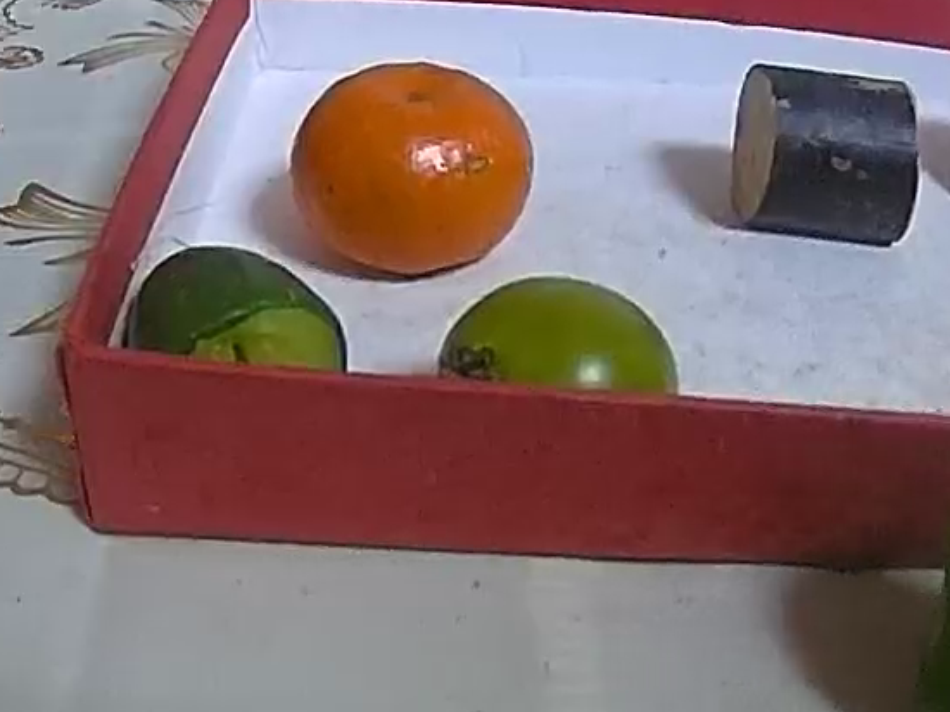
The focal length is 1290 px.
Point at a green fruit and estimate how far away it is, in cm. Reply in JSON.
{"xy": [536, 329], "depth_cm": 18.1}
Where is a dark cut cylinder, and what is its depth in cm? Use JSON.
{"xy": [824, 149], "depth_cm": 24.6}
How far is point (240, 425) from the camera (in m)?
0.17
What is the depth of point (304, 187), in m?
0.24
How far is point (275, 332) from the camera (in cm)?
18.4
